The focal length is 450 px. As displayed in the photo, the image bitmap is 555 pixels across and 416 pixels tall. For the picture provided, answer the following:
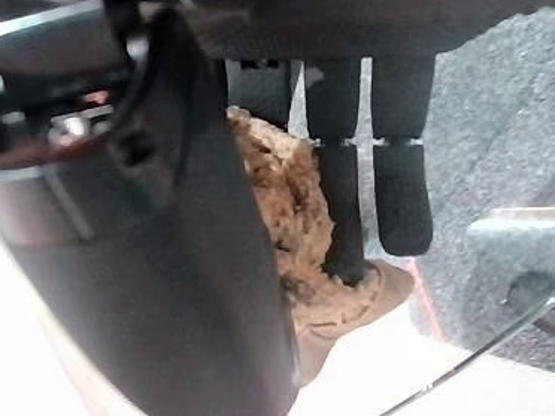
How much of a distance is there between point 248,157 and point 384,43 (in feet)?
0.217

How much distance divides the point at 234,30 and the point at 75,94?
0.080 feet

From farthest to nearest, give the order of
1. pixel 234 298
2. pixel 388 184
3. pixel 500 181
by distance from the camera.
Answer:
pixel 500 181
pixel 388 184
pixel 234 298

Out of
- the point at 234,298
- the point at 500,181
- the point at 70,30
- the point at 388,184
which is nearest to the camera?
the point at 70,30

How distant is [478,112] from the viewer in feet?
1.717

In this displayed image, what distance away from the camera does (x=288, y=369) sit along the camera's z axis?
100 mm

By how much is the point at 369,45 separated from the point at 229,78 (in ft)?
0.224

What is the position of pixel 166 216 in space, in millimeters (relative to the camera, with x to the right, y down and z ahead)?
(-16, 1, 64)

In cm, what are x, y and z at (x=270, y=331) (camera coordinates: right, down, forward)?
(-0.1, 2.4, 9.1)

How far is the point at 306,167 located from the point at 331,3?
3.15 inches

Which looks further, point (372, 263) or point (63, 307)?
point (372, 263)

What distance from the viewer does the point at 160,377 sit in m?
0.083

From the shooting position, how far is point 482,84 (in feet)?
1.685

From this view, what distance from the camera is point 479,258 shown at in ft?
1.876

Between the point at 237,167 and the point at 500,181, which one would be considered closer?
the point at 237,167

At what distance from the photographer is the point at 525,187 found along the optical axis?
0.515m

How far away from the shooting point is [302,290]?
128 millimetres

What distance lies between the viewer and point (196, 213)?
0.221 ft

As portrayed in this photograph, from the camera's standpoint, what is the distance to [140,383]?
8.3cm

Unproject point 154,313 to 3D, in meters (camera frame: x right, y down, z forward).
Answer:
(-0.020, 0.017, 0.073)

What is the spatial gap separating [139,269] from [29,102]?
0.028m

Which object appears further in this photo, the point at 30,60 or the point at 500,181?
the point at 500,181

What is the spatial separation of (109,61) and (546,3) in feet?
0.191
